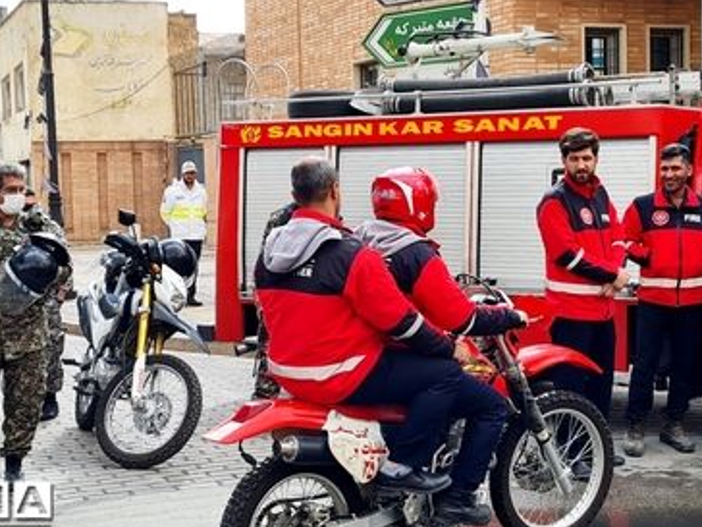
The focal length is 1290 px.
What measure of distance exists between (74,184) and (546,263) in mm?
30193

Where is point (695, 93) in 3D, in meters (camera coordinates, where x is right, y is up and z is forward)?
(2.27, 1.12, 8.52)

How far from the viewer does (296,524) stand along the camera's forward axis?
4.96 meters

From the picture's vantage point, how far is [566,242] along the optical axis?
729 cm

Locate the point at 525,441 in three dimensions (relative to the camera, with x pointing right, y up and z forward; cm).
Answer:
(80, -81, 586)

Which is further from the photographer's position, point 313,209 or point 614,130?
point 614,130

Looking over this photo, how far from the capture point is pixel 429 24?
11.7m

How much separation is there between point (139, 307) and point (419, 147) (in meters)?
2.34

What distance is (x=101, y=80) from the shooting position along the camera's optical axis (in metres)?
36.7

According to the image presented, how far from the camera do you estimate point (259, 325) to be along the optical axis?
9231 millimetres

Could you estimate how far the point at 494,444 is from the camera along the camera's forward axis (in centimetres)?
541

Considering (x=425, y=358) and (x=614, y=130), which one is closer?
(x=425, y=358)

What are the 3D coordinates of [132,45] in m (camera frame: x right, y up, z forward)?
(-6.25, 6.22, 37.02)

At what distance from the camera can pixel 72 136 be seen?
36440 mm

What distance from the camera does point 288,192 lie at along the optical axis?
987 centimetres

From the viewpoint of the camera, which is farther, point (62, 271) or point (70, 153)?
point (70, 153)

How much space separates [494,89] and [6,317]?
3.85m

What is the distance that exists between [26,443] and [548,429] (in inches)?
112

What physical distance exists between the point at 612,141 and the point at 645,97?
1.66 feet

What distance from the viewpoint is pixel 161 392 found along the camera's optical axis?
7.92 meters

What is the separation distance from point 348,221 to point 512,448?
394 cm

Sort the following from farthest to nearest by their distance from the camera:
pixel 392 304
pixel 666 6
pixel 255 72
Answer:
pixel 255 72 → pixel 666 6 → pixel 392 304

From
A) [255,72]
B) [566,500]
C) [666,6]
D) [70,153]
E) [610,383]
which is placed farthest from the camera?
[70,153]
